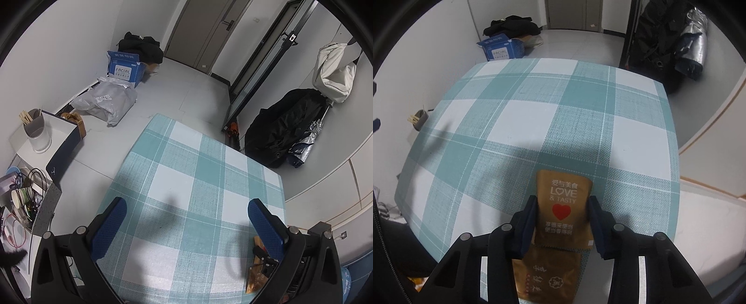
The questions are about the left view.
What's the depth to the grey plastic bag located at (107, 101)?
Around 28.0 in.
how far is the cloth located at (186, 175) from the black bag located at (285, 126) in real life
Close to 17.4 in.
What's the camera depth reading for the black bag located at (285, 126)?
17.7 in or so.
